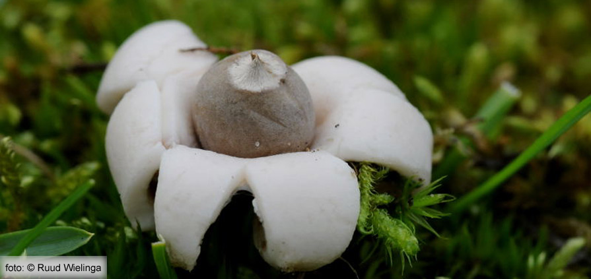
Give the depth of the green grass blade at <485, 126> relative to the camera. Report lengths in centimeters. Answer in JSON. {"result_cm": 10.7}
which one is more distant the point at <410, 60> or the point at <167, 44>
Answer in JSON. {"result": "point at <410, 60>"}
does the earthstar mushroom at <271, 129> exceed 4 centimeters in distance from the camera
Answer in JSON. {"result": true}
Report the depth value at the grey spore sac at <253, 107>. Report lengths in centimeters. Answer in JSON. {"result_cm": 8.1}
How far does the point at <490, 37> lie from the point of view of this shot (centimeters)? Answer in JSON. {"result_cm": 13.3}
I want to know how far the point at <361, 21> is from the camera. Report lengths in centimeters. Answer in JSON. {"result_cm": 12.9}
